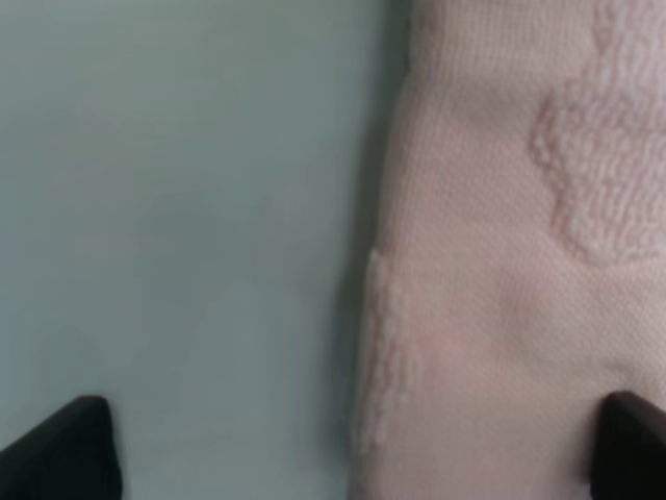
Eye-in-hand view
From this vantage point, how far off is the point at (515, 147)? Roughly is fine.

10 centimeters

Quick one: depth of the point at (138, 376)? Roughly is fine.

12 centimeters

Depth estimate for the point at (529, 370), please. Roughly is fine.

11 centimeters

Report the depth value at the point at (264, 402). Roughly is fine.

12 centimeters

